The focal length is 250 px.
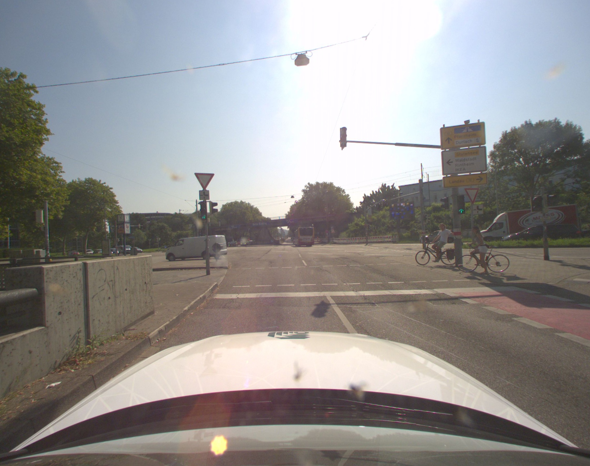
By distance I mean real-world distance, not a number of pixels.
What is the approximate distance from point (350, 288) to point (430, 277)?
3.35 metres

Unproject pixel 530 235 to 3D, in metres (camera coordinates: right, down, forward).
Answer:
(18.80, 0.24, 20.92)

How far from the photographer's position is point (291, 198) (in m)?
39.7

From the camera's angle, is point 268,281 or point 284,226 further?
point 284,226

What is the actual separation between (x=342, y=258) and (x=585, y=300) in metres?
12.2

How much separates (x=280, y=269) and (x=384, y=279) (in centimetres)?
532

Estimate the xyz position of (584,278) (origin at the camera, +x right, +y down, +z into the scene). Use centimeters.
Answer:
(878, 136, 799)

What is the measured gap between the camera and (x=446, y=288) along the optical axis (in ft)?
23.1

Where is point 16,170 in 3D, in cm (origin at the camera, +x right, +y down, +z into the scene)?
(-1960, -436, 1691)

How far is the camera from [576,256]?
13.6 metres

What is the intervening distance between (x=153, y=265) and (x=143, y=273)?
1.00ft

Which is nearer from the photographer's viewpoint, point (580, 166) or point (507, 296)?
point (507, 296)

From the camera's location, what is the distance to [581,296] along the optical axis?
5.91 meters

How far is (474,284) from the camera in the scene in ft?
24.4

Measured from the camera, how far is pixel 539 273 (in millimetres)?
9142

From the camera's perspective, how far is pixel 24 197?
59.9 ft

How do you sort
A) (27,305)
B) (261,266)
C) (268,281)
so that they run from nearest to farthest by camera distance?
(27,305) → (268,281) → (261,266)

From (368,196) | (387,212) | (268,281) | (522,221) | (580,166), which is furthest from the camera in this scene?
(368,196)

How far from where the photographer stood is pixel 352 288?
289 inches

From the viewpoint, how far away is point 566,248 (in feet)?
56.8

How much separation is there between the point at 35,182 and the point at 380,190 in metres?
72.1

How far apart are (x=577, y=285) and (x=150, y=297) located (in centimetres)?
1041
